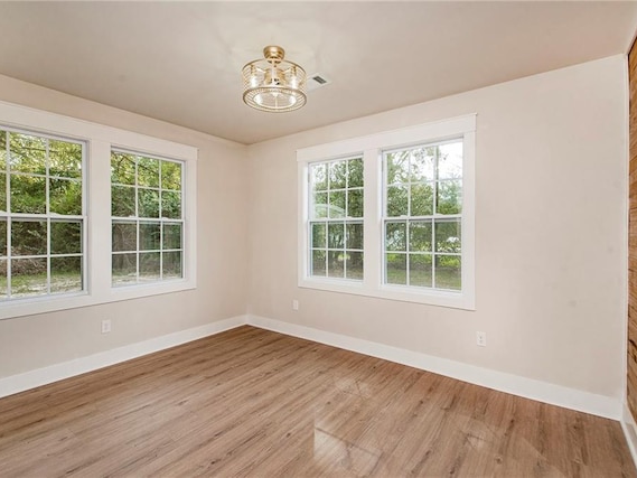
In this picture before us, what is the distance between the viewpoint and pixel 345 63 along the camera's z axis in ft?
8.29

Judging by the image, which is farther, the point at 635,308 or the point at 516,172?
the point at 516,172

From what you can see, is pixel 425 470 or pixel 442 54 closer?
pixel 425 470

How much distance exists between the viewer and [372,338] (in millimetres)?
3646

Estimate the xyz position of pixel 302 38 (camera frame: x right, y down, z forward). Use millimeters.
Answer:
(-107, -1349, 2199)

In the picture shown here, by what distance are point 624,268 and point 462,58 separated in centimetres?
194

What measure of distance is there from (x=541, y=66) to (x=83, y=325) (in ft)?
15.2

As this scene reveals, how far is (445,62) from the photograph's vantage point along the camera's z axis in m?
2.53

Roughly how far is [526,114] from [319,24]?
1.89 meters

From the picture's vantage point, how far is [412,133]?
11.0 ft

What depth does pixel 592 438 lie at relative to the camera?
217cm

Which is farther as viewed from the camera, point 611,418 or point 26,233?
point 26,233

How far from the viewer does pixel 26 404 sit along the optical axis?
8.41 ft

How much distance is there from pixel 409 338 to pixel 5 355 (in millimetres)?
3628

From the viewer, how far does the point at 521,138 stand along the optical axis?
2.78 m

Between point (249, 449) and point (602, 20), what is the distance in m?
3.45

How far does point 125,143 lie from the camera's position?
3.49 meters

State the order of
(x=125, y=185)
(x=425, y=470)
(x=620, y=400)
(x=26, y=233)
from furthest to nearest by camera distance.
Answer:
(x=125, y=185) → (x=26, y=233) → (x=620, y=400) → (x=425, y=470)

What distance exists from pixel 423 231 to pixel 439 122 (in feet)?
3.52

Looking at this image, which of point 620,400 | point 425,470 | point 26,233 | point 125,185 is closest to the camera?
point 425,470

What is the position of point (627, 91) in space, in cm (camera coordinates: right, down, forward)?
(220, -105, 234)

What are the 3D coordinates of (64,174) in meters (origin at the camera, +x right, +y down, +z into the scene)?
(-2.46, -0.63, 3.13)

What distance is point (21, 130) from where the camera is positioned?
9.41ft
